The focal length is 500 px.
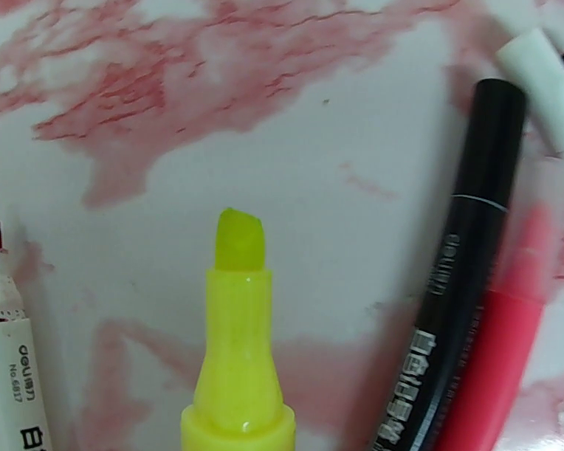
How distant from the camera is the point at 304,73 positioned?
12.3 centimetres

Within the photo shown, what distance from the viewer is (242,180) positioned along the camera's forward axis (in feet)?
0.396

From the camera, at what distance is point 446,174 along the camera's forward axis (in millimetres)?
121

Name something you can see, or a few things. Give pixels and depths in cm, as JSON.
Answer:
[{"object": "white marker", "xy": [7, 369], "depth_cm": 10.4}, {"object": "yellow highlighter", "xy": [239, 339], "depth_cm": 5.7}, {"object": "black marker", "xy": [461, 310], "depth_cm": 10.5}, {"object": "pink highlighter", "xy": [483, 384], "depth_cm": 10.6}]

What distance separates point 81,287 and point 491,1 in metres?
0.139

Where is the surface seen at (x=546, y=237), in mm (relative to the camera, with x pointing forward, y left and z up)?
(109, -65, -2)

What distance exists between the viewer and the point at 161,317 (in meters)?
0.118

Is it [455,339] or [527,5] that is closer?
[455,339]

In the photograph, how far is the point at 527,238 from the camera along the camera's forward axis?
112 millimetres

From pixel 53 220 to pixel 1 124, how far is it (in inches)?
1.32

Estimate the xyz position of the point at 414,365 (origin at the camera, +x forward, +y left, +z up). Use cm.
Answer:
(10.6, -3.0, -3.1)

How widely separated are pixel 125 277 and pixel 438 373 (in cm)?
7.8

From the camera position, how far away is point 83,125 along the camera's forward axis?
12.2 cm

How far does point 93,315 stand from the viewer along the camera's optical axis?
118 millimetres

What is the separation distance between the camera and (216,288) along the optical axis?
2.31 inches

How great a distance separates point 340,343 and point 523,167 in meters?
0.067
